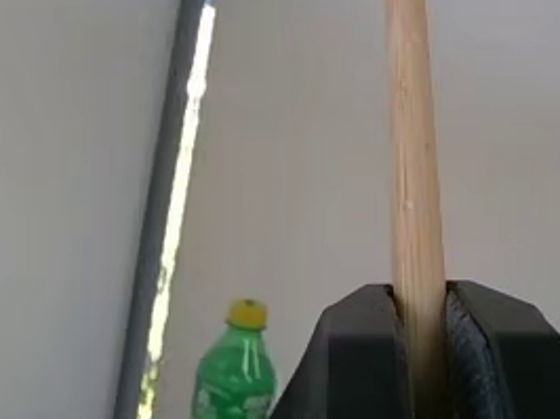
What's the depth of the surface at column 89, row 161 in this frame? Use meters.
The camera is 0.851 meters from the surface at column 89, row 161.
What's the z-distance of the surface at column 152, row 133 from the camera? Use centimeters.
Estimated at 89.2 centimeters.
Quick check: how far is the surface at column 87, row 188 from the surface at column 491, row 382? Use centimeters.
About 81.5 centimeters apart.
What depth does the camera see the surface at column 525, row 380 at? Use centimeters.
7.0 centimeters.
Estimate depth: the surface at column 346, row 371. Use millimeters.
Its depth is about 72 millimeters.
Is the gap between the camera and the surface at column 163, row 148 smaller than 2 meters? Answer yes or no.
Yes
